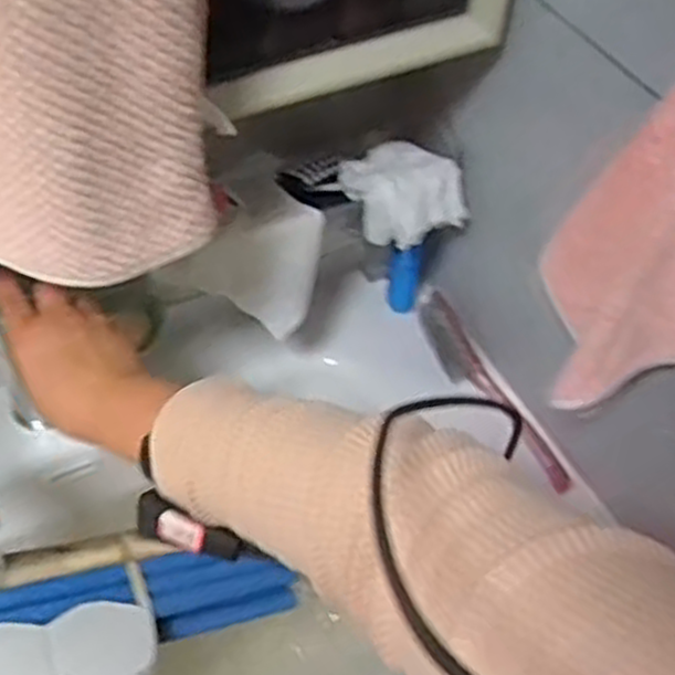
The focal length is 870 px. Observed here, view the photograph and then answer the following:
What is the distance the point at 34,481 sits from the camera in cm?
79.5

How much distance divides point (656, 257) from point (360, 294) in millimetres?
419

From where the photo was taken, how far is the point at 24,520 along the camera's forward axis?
79.6 centimetres

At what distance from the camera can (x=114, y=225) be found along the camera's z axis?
48.6 cm

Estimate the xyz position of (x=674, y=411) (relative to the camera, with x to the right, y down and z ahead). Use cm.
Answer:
(24.5, 5.5, 63.9)

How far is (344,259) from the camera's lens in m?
0.920

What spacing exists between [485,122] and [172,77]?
14.85 inches

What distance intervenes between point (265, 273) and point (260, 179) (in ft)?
0.372

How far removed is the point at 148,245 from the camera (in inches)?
20.17

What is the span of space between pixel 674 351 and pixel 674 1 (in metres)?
0.218

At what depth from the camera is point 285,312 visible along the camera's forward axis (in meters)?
0.731

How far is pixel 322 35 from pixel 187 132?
0.392 metres

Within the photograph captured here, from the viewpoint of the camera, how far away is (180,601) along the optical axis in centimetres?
63.3

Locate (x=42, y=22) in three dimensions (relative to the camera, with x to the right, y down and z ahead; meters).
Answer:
(-0.133, -0.141, 0.391)

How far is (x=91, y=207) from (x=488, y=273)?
0.468 metres

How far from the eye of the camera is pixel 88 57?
41.6 centimetres

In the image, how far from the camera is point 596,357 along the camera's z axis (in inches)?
22.64

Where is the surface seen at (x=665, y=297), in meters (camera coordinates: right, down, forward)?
(0.211, -0.025, 0.566)
